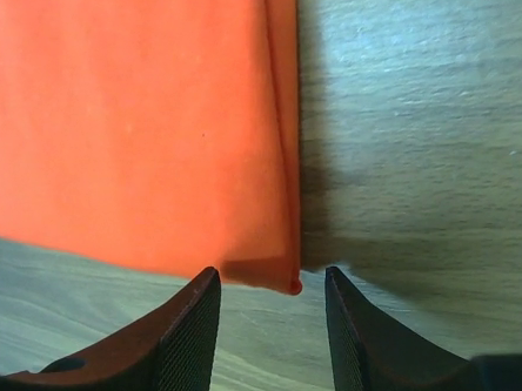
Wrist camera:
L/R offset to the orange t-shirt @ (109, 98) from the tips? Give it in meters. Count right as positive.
-0.059
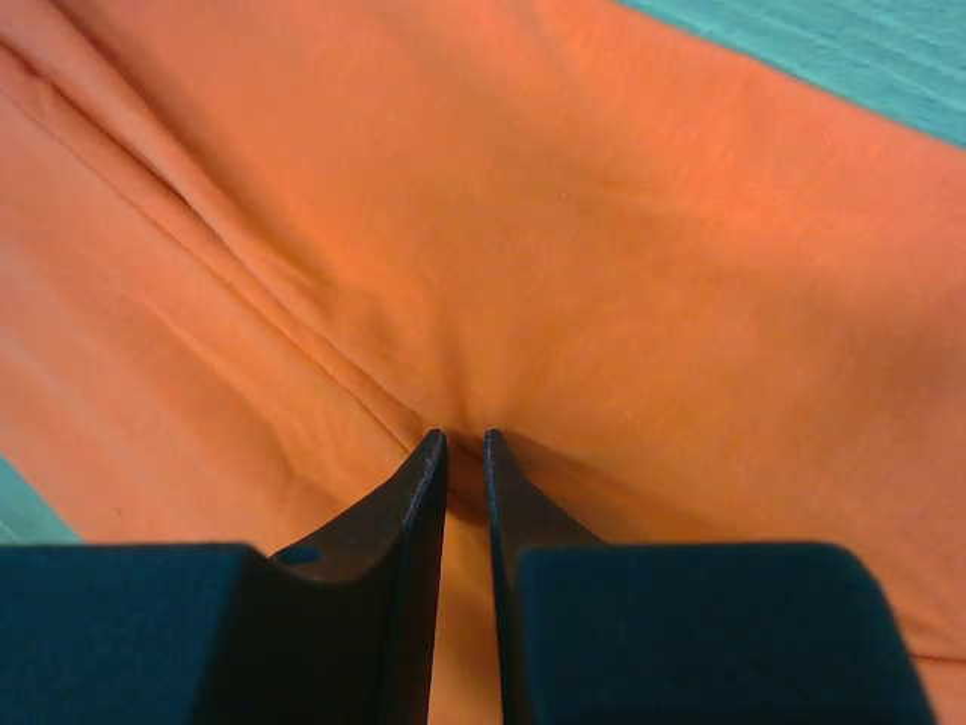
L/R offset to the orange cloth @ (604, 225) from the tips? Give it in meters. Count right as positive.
+0.033
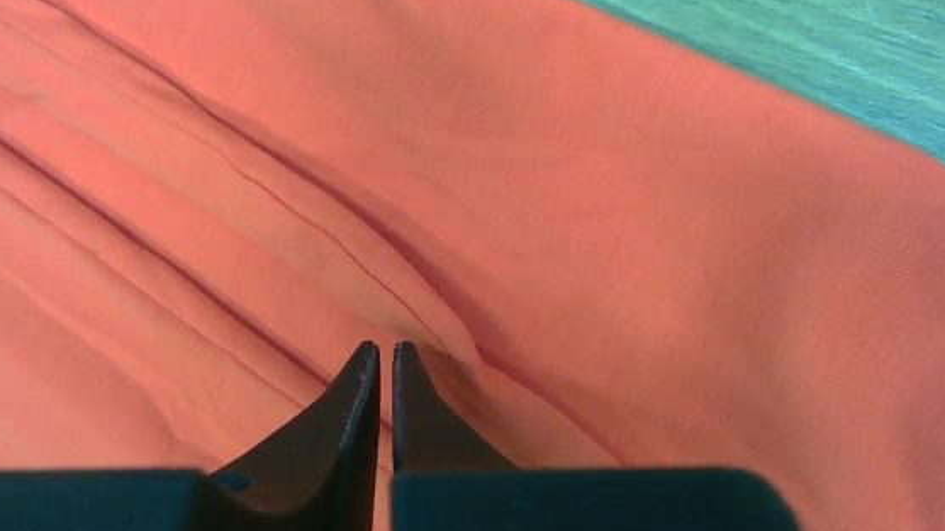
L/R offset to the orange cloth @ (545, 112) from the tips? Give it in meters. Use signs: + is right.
+0.035
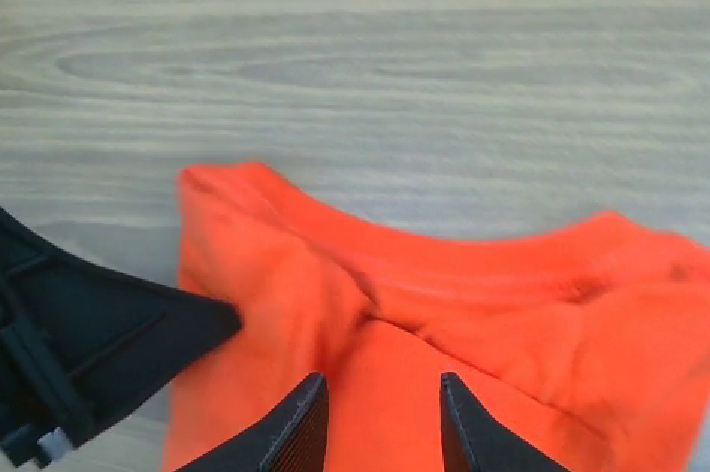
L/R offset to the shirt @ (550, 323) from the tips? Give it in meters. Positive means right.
+0.065
